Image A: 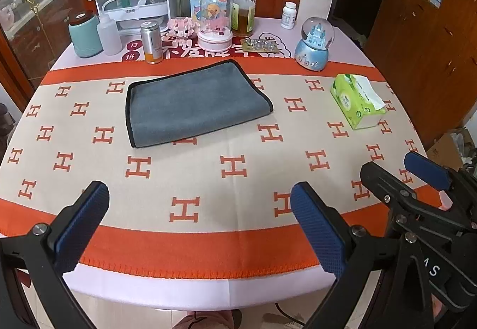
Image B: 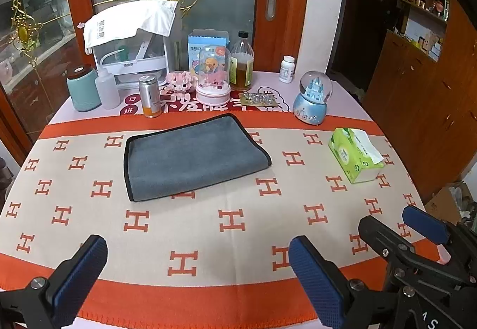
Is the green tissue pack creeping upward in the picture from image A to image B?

no

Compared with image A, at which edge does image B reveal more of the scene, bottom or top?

top

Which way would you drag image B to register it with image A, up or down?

up

